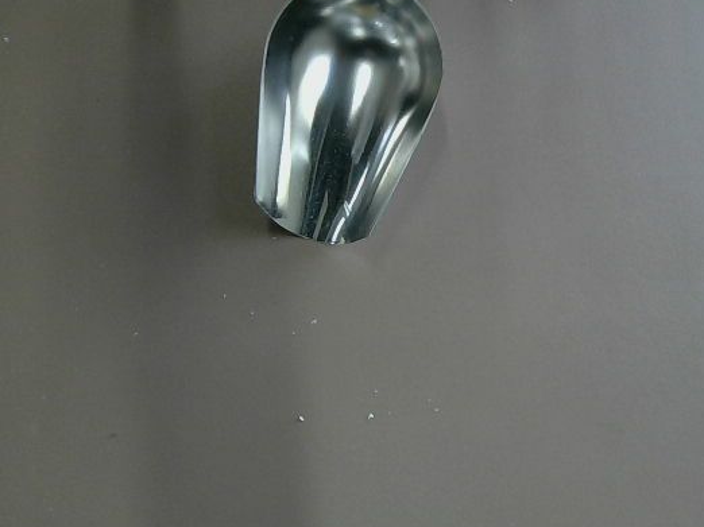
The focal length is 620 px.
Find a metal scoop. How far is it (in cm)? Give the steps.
Position in the image: (352, 59)
Endpoints: (264, 59), (442, 73)
Apparent size = √((442 − 264)² + (73 − 59)²) = 179 px
Physical size ≈ 9.6 cm
Distance from the camera = focal length × physical size / apparent size = 620 × 9.6 / 179 = 33.3 cm
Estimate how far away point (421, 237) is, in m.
0.372
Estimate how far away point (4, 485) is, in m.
0.349
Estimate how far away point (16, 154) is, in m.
0.364
